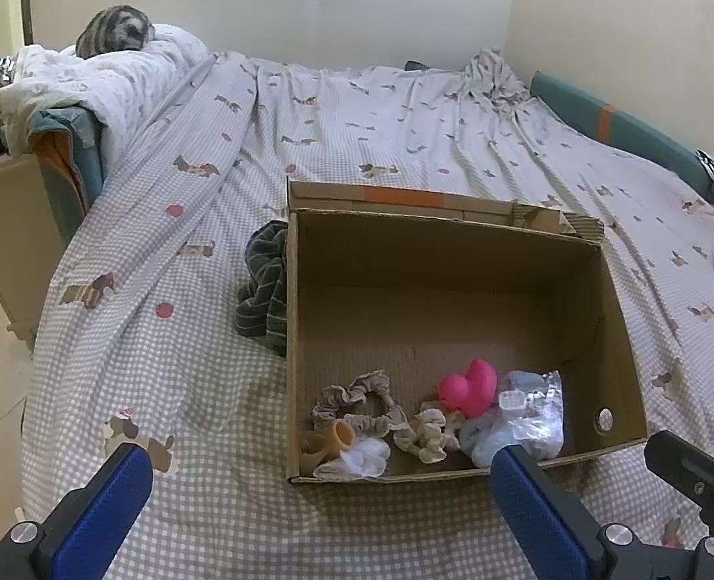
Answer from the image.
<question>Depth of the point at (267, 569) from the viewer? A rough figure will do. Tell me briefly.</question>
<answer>In camera coordinates, the point at (267, 569) has a depth of 21 cm.</answer>
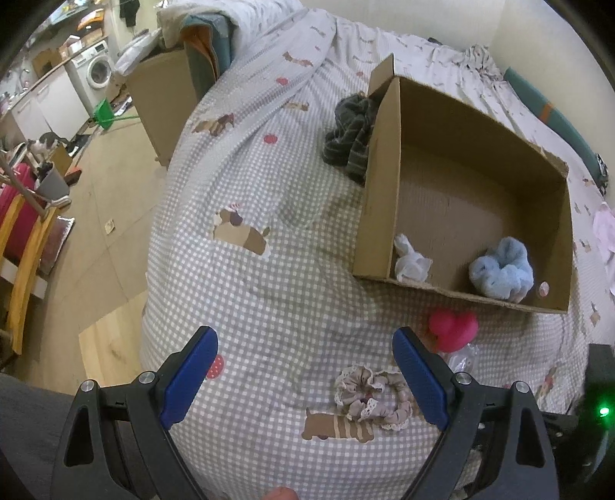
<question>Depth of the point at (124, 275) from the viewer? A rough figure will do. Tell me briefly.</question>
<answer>In camera coordinates, the point at (124, 275) has a depth of 73 cm.</answer>
